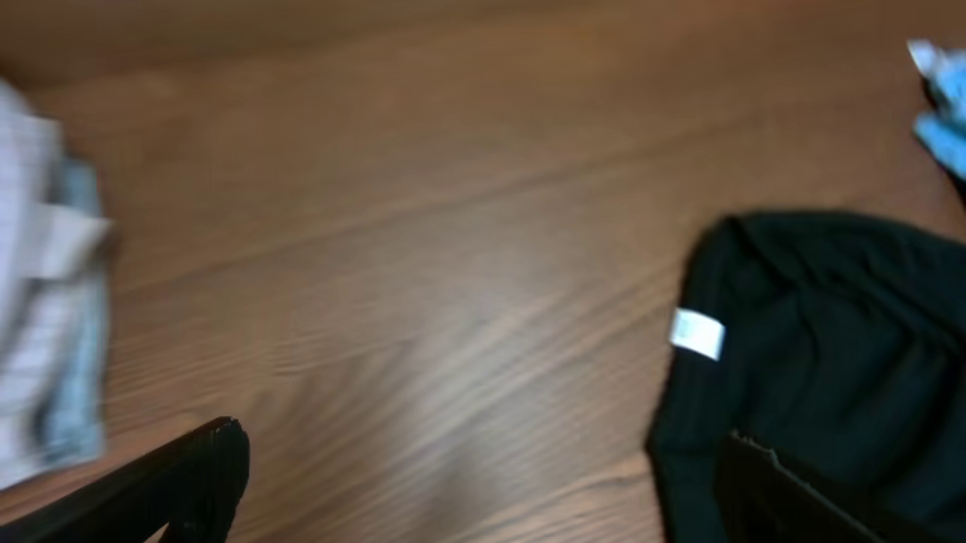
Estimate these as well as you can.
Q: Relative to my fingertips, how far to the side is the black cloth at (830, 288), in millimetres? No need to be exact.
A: right: 269
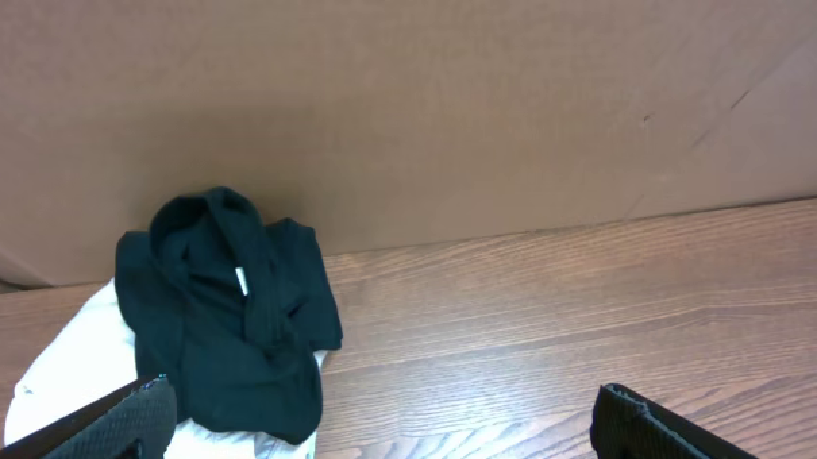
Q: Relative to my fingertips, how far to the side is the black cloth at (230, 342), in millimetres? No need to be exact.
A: left: 140
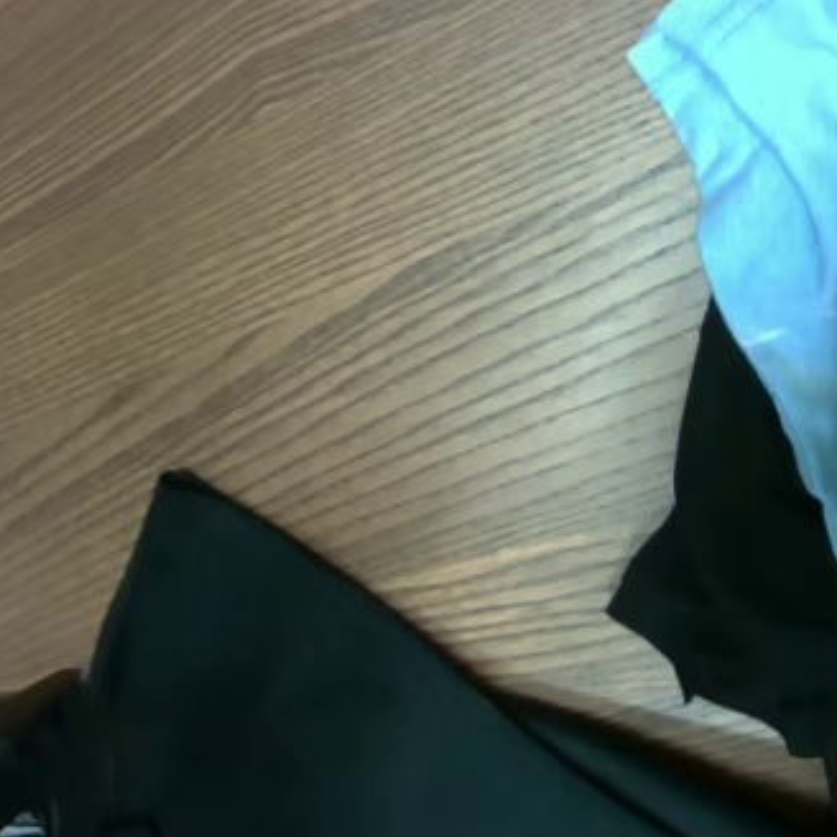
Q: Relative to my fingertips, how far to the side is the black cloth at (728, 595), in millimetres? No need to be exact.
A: right: 88
